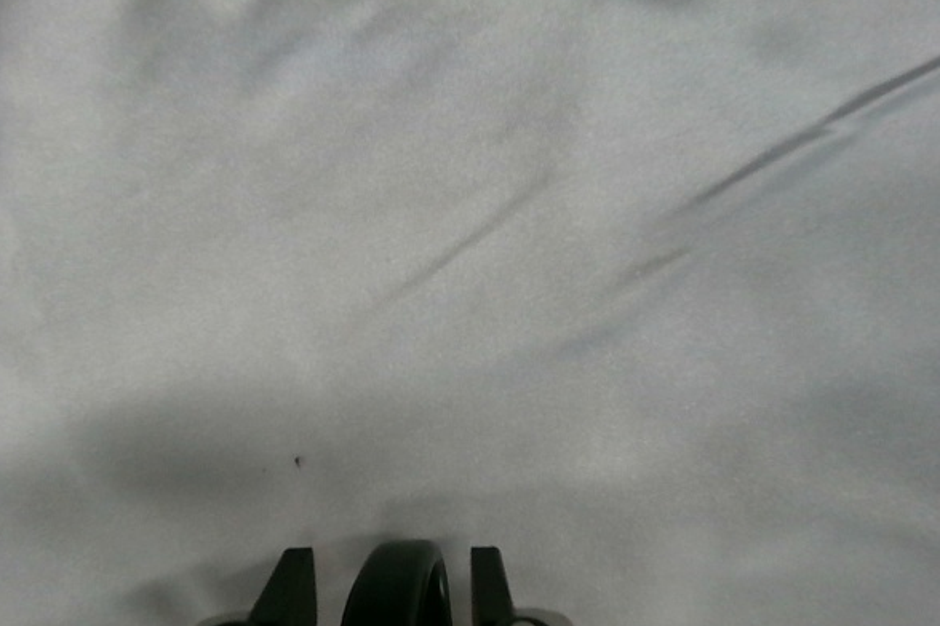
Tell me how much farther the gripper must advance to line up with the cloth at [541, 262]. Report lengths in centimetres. Roughly 2.5 centimetres
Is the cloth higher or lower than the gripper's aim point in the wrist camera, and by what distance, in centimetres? Up 8.3 centimetres
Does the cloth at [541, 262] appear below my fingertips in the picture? No
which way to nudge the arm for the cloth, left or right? Right
